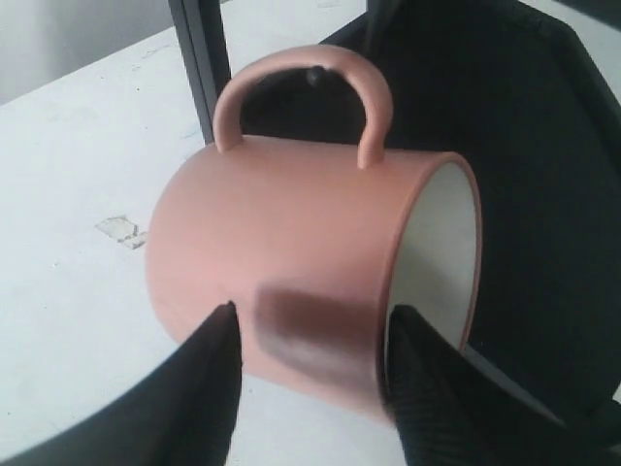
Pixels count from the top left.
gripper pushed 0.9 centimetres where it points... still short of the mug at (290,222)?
Yes.
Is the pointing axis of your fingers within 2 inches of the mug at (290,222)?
Yes.
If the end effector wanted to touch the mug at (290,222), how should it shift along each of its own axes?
0.7 centimetres to the left, then 2.3 centimetres up, then 2.2 centimetres forward.
